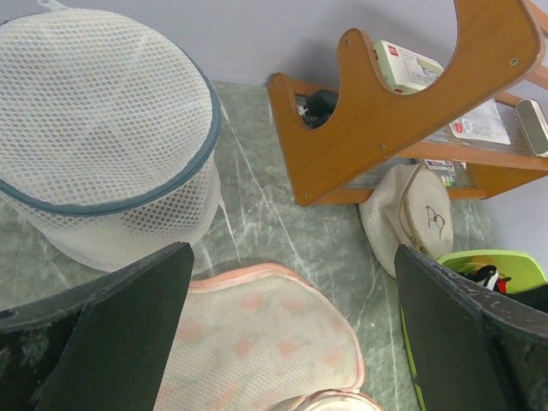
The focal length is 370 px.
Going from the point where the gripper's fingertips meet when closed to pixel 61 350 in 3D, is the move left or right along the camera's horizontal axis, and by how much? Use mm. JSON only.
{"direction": "left", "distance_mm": 48}

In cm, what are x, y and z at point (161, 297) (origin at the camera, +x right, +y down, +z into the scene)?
(-3.6, 3.0, 12.2)

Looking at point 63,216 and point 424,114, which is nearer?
point 63,216

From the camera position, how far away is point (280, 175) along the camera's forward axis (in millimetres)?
482

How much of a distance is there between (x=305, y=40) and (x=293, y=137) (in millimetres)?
127

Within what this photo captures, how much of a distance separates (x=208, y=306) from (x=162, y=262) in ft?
0.837

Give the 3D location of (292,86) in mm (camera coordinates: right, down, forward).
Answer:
(26, -159, 496)

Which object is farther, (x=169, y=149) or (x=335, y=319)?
(x=335, y=319)

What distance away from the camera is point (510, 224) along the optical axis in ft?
2.492

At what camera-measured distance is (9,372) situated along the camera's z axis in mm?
62

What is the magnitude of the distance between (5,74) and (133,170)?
0.332ft

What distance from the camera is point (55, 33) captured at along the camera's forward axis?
0.271 m

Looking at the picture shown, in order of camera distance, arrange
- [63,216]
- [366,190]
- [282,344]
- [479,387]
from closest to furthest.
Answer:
1. [479,387]
2. [63,216]
3. [282,344]
4. [366,190]

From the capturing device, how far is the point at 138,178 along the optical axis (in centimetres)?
24.9

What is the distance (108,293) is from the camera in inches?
3.71

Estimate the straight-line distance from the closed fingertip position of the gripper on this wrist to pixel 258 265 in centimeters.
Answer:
25.5

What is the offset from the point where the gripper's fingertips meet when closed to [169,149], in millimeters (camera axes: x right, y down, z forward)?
(-80, -58, 120)

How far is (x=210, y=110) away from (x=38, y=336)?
0.753 ft

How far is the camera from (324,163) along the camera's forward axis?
1.412 ft

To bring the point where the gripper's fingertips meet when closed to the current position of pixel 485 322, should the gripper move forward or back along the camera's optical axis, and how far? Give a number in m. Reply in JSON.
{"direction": "back", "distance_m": 0.078}

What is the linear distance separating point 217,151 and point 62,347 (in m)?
0.383

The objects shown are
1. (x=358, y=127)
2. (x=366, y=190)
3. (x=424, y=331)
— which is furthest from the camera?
(x=366, y=190)

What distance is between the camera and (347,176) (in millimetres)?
401

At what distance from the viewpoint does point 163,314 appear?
0.403ft

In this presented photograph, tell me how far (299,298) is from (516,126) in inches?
19.33

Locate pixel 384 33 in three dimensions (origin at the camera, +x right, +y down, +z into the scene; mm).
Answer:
(155, -240, 504)
